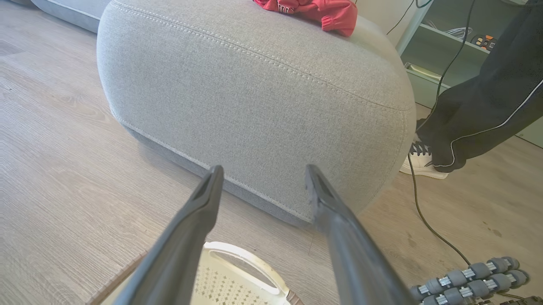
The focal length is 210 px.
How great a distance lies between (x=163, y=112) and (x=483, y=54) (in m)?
1.78

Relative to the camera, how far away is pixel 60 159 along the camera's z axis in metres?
0.45

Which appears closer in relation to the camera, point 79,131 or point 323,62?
point 323,62

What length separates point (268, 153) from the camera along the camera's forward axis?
1.029 ft

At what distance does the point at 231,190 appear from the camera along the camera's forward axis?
1.409ft

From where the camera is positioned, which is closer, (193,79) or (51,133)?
(193,79)

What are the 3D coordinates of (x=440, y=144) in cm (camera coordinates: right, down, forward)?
(59.3, -0.9, 70.8)

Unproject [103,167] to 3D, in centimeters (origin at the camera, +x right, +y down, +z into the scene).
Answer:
(-37.7, 4.7, 46.6)

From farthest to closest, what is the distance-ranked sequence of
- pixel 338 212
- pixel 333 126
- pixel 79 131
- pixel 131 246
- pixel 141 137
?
pixel 79 131 > pixel 141 137 > pixel 131 246 > pixel 333 126 > pixel 338 212

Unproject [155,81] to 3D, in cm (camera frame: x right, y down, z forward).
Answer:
(-18.4, -10.6, 33.5)

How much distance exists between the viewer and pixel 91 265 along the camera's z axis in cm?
32.8

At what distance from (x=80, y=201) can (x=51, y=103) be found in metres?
0.39

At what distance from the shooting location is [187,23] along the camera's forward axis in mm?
295

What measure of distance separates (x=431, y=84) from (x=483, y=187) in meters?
0.81

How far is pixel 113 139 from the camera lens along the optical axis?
1.756ft

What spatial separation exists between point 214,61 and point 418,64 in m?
1.61

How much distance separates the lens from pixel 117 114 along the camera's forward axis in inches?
16.86

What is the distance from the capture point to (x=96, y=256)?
0.34 meters

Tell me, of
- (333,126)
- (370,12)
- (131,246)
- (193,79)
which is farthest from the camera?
(370,12)

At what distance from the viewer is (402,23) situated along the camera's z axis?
132.2 centimetres

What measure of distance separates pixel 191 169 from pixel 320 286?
13.95 inches

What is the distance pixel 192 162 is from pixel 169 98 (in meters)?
0.14

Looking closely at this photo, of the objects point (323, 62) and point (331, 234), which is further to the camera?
point (323, 62)
